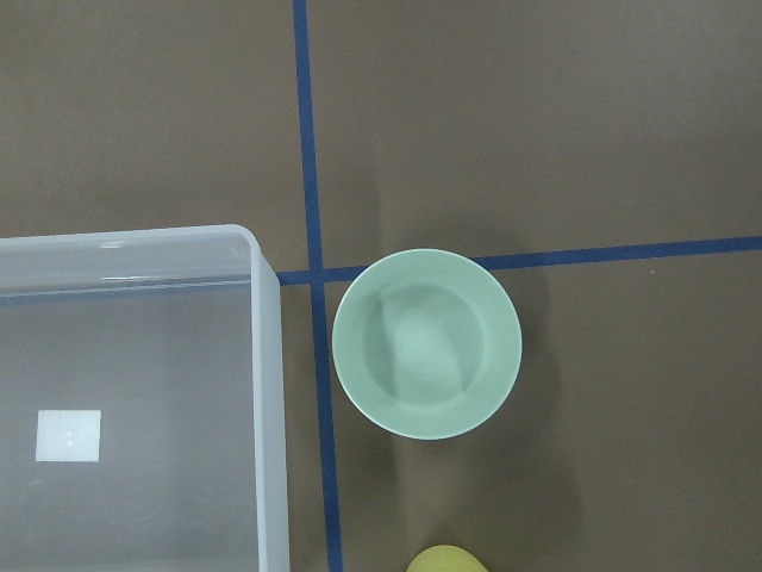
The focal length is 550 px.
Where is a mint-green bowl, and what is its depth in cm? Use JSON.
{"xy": [428, 343], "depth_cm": 39.2}
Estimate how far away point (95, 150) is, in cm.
41.3
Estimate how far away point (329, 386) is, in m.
0.391
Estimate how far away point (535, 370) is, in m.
0.390
